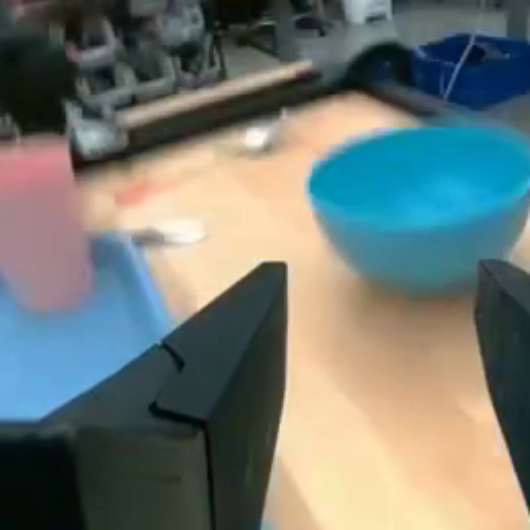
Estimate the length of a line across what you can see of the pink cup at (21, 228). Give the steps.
True size ≈ 11.9 cm
Endpoints: (4, 145), (39, 308)
Size in the image = √((39 - 4)² + (308 - 145)²) = 167 px
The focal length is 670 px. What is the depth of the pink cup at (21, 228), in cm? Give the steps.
Distance = focal length · true size / size in the image = 670 · 11.9 / 167 = 47.7 cm
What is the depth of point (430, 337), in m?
0.391
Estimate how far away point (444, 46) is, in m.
3.133
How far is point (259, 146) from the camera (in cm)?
70.0
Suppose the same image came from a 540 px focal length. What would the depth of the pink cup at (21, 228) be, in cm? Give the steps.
Distance = focal length · true size / size in the image = 540 · 11.9 / 167 = 38.5 cm
